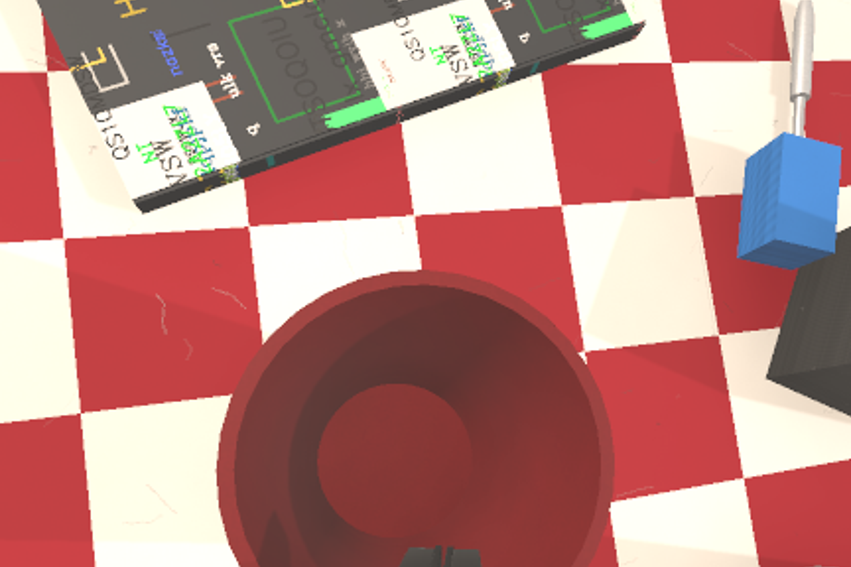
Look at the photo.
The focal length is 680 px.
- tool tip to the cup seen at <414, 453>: 84 mm.
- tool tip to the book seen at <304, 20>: 176 mm.
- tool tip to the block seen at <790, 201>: 176 mm.
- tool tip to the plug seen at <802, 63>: 236 mm.
